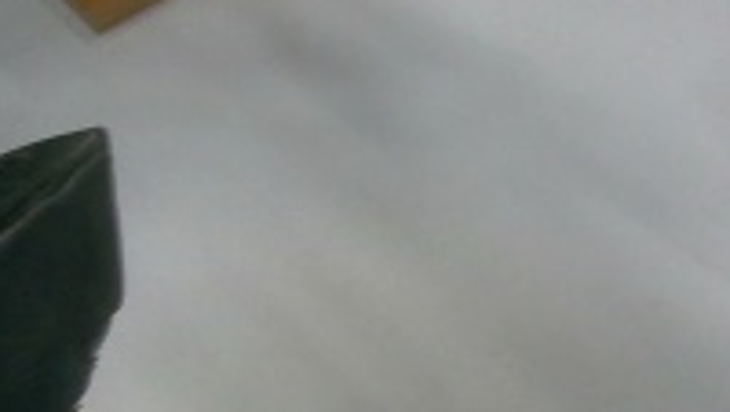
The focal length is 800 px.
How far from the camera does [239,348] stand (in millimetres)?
238

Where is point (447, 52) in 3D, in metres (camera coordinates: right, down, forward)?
(0.032, -0.059, 0.299)

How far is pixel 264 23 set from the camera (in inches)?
12.63

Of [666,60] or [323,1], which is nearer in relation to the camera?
[666,60]

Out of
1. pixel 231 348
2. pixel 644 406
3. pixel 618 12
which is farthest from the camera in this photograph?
pixel 618 12

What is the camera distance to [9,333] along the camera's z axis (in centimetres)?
7.1

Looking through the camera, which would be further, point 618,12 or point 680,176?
point 618,12

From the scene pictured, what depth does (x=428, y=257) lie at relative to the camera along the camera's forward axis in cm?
24.9

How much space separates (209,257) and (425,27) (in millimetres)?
124

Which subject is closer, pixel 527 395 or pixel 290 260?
pixel 527 395

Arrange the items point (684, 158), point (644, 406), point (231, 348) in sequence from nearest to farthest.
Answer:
1. point (644, 406)
2. point (231, 348)
3. point (684, 158)

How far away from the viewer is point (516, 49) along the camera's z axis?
29.7cm

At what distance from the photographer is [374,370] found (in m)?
0.229

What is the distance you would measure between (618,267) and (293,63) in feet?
0.471

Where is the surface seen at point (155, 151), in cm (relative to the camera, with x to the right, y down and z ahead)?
(-7.4, -2.0, 28.7)

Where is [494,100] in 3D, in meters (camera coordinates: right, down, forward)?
(0.047, -0.038, 0.283)

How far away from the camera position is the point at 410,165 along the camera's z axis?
0.887ft

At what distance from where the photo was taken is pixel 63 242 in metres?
0.078

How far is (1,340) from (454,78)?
0.781 feet

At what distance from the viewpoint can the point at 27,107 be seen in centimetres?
30.7

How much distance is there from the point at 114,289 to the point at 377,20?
24.4cm

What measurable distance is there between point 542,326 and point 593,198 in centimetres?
4.9

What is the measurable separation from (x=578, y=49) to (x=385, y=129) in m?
0.082
